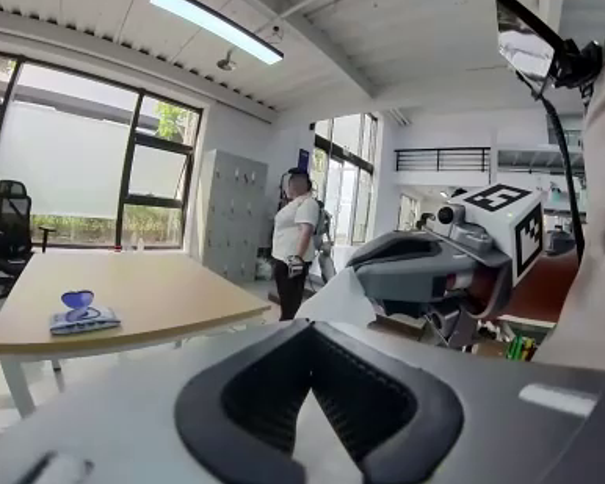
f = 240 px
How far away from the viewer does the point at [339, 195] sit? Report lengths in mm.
It's about 5904 mm away.
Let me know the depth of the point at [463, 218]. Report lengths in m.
Somewhere near 0.21 m.
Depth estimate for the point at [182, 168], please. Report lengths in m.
Roughly 3.40 m from the viewpoint.
